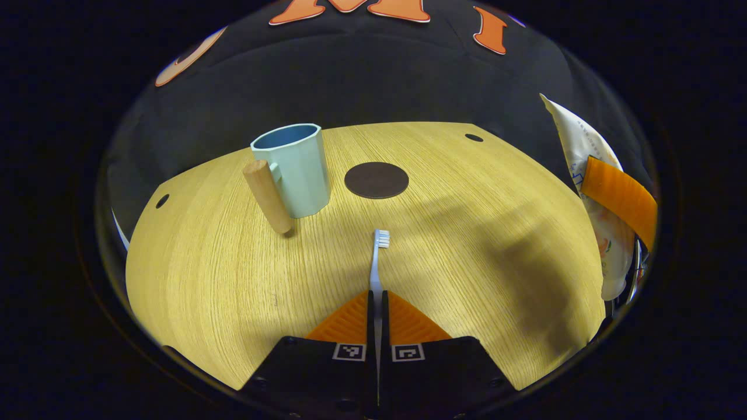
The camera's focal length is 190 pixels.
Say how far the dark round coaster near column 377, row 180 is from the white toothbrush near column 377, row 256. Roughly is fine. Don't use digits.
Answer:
eleven centimetres
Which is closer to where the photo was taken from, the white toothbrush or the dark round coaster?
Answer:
the white toothbrush
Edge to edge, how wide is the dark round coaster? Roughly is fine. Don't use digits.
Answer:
seven centimetres
